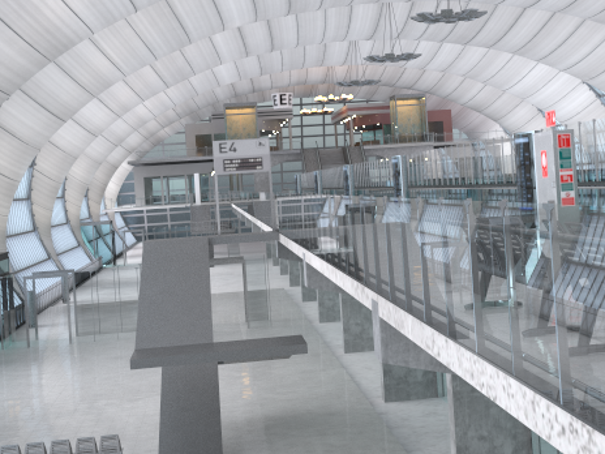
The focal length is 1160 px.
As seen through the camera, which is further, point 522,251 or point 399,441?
point 399,441

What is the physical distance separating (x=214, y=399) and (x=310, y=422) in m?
3.01

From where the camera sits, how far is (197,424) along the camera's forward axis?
28.1 meters

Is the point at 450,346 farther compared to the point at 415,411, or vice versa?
the point at 415,411

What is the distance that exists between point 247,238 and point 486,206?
24073mm

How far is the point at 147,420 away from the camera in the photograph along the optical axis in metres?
32.9

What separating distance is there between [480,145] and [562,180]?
16764 mm

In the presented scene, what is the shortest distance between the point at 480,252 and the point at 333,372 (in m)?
31.2

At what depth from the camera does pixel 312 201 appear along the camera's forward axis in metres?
20.1

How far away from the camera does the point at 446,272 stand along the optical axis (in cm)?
872

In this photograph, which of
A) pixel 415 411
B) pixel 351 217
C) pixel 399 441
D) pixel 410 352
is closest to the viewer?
pixel 410 352

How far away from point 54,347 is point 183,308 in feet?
81.5

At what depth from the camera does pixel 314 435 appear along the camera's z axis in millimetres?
29173

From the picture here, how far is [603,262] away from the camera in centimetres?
511

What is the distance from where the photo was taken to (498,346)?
23.7 ft

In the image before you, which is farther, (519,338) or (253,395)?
(253,395)

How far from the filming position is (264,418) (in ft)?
104

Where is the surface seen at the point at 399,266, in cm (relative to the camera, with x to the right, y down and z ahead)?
(92, 38, 1097)

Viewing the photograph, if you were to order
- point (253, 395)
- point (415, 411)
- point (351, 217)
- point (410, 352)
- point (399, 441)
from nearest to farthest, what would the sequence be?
point (410, 352) → point (351, 217) → point (399, 441) → point (415, 411) → point (253, 395)

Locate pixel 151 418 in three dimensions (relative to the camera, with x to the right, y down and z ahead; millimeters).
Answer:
(-4134, 5289, 33203)

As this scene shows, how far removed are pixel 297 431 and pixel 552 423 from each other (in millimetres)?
23996

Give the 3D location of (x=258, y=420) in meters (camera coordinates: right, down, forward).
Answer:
(-1.12, 5.15, 31.55)

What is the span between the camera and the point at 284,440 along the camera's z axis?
28.9 meters
